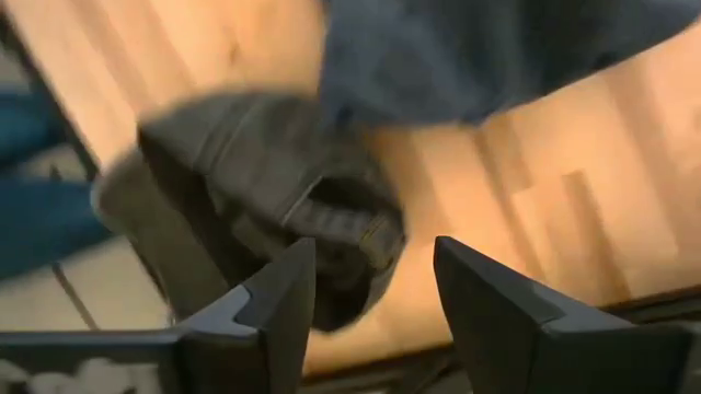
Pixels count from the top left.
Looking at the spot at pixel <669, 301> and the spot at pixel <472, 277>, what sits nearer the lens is the spot at pixel <472, 277>.
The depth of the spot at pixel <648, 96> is 7.8in.
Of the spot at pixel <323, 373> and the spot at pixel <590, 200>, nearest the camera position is the spot at pixel <590, 200>.
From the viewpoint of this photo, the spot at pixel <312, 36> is 9.5in away.
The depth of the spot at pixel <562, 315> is 2.4in.
